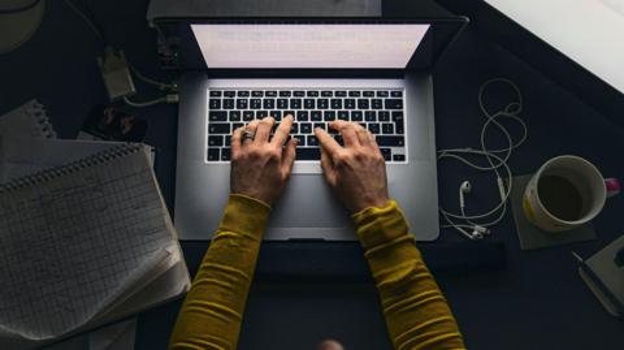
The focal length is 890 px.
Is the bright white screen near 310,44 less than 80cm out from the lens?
no
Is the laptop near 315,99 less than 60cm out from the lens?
no
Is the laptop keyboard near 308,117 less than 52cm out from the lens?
no
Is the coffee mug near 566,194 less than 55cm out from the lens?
no
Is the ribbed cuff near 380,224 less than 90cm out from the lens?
no
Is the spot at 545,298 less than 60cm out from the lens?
no
